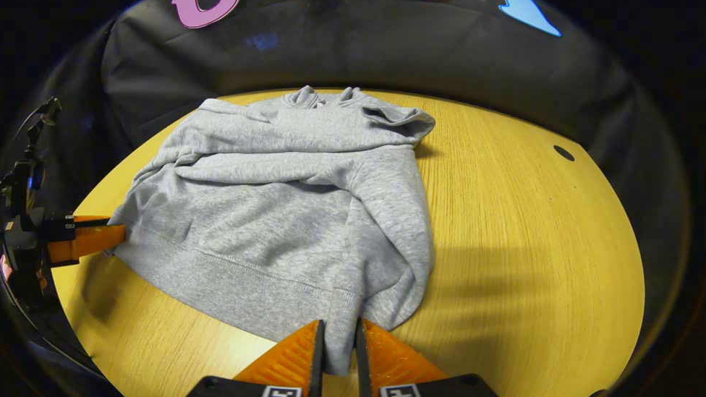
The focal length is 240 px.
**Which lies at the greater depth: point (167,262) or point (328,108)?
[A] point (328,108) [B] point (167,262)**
A

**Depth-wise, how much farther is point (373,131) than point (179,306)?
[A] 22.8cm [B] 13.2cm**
B

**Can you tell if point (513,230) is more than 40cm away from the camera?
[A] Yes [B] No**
B

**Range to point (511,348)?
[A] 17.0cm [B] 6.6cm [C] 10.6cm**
C

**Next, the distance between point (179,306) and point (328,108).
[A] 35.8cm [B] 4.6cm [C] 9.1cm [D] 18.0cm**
A

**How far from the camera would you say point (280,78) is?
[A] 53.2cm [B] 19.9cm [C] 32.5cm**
A

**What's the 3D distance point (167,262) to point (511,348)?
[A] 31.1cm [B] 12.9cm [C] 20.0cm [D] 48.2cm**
A

